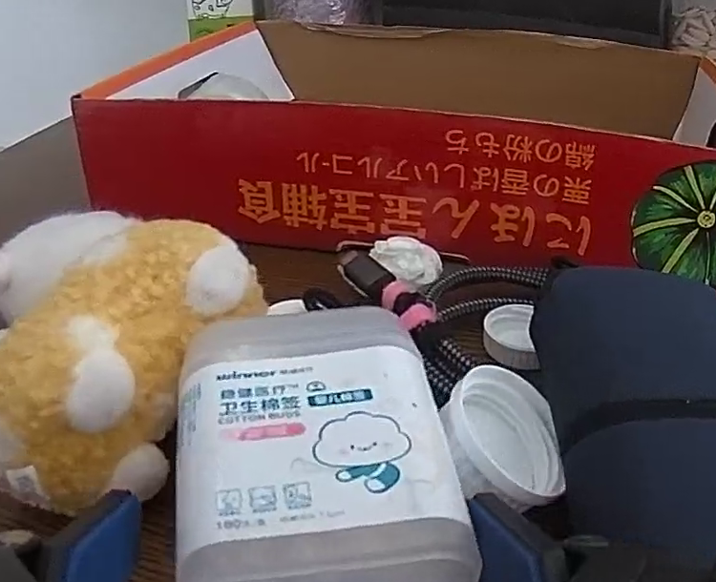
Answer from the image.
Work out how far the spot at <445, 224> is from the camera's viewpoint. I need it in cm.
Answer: 30.2
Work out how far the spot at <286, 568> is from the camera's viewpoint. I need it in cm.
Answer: 12.9
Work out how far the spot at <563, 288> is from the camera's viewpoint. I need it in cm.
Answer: 21.6
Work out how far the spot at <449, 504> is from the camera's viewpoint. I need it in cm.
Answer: 14.0
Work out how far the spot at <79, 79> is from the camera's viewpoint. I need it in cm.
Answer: 92.9
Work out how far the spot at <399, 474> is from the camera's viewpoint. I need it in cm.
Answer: 14.6
